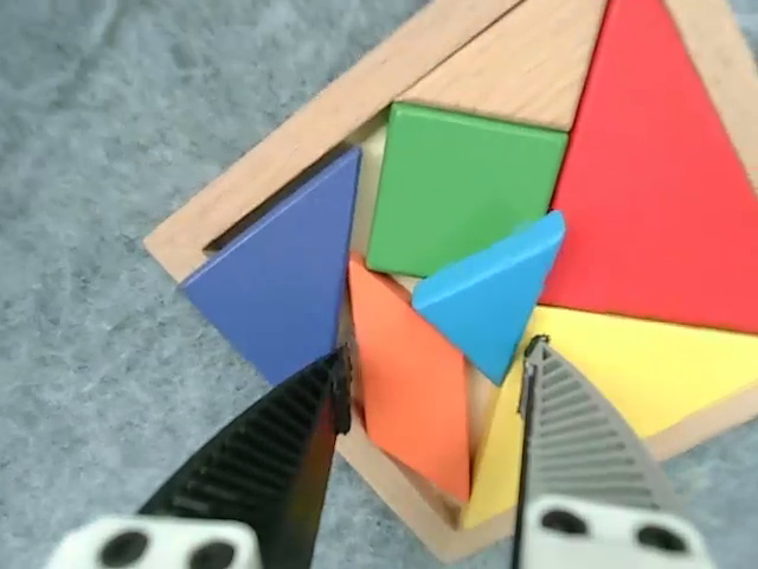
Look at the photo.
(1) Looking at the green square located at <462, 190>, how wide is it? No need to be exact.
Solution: ~3 centimetres
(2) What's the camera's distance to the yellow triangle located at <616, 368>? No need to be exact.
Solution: ~12 centimetres
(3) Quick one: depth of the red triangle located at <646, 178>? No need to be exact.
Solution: ~11 centimetres
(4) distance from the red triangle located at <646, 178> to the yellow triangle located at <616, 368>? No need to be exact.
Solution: ~4 centimetres
